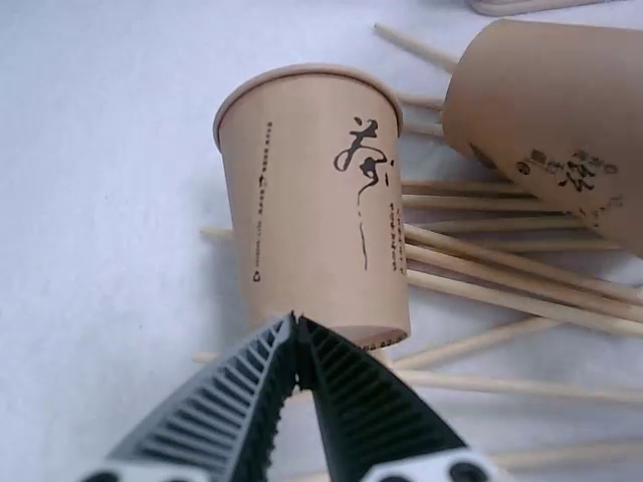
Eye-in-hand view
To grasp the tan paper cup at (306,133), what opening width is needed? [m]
0.050 metres
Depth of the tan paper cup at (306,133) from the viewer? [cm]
13.0 centimetres
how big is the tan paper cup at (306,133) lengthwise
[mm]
74 millimetres
